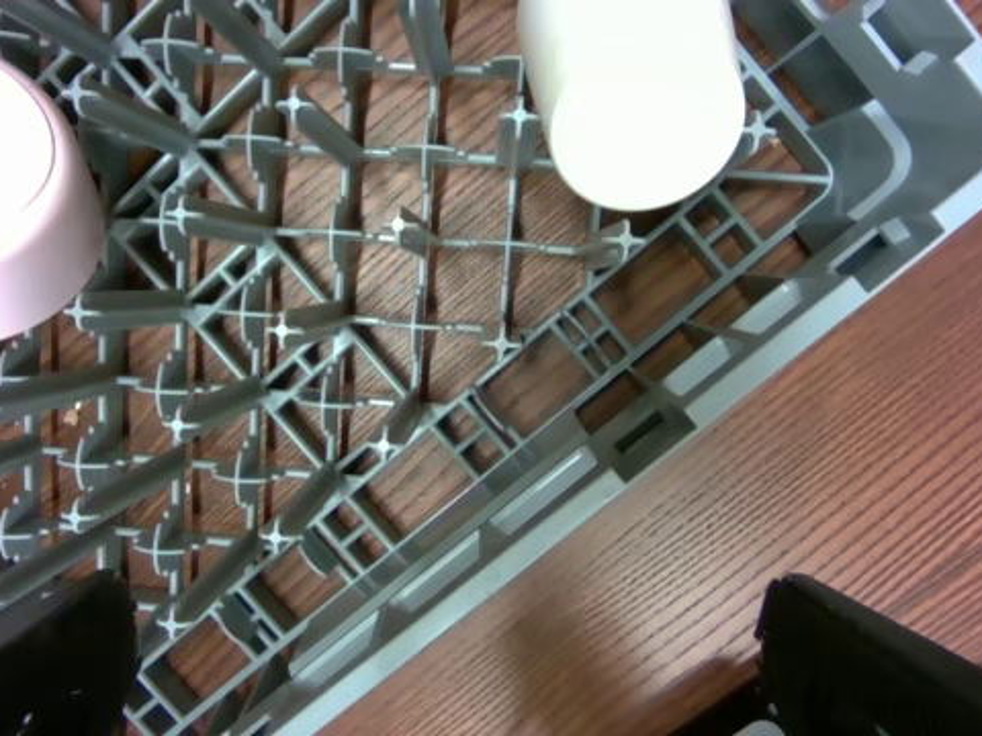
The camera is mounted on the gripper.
| Wrist-cam up/down from the gripper axis toward the grey dish rack at 907,135 | up |
| gripper advance to level with the grey dish rack at 907,135 | 7 inches |
